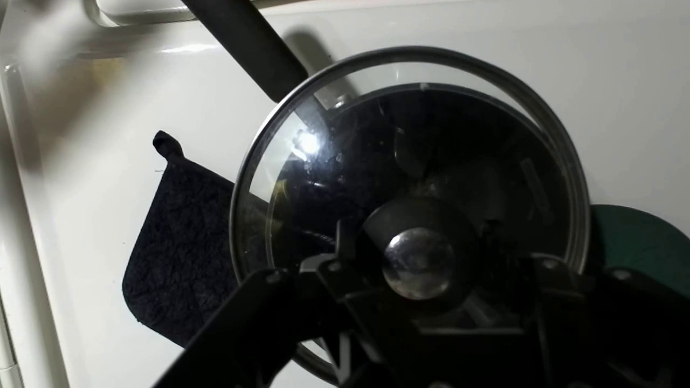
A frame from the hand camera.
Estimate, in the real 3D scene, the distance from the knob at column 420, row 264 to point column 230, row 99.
Approx. 24.7 centimetres.
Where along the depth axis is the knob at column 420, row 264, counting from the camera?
Approx. 15.7 centimetres.
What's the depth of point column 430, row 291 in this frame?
Approx. 15.8 centimetres.
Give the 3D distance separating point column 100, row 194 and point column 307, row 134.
Approx. 25.3 centimetres.
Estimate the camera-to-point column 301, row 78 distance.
Approx. 22.2 centimetres.
